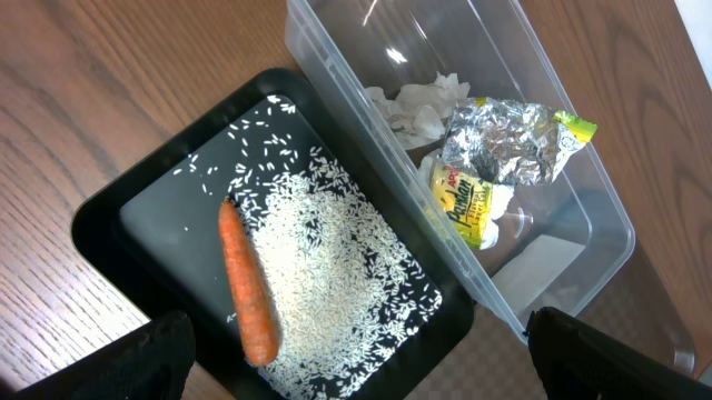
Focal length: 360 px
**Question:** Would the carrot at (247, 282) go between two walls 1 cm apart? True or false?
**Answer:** false

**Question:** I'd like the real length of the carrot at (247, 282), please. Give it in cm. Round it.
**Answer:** about 13 cm

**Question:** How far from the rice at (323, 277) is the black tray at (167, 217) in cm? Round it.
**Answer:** about 13 cm

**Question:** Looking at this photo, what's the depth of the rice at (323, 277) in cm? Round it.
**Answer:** about 31 cm

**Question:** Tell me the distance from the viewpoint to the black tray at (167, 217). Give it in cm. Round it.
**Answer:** about 27 cm

